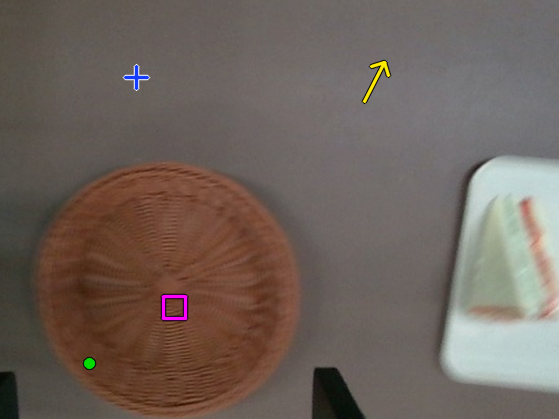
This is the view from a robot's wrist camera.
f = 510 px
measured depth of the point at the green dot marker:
0.57 m
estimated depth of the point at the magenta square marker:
0.59 m
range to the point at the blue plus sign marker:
0.57 m
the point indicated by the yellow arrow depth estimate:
0.58 m
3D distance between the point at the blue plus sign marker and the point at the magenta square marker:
0.27 m
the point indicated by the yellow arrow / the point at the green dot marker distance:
0.48 m
